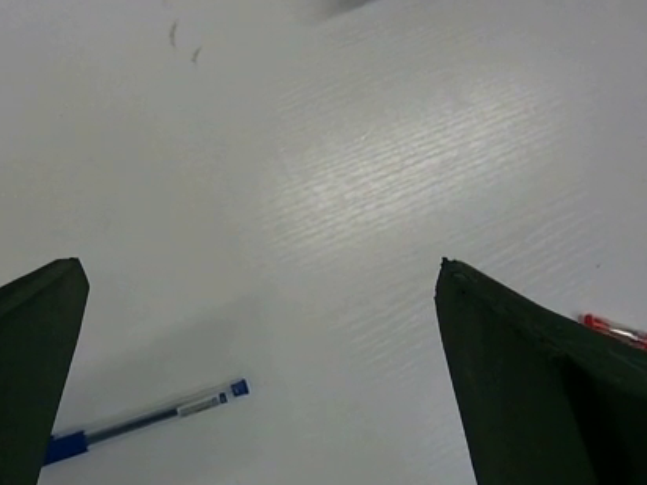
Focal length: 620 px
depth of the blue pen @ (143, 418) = 12.3 inches
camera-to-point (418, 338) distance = 13.4 inches
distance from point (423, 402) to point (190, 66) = 8.6 inches
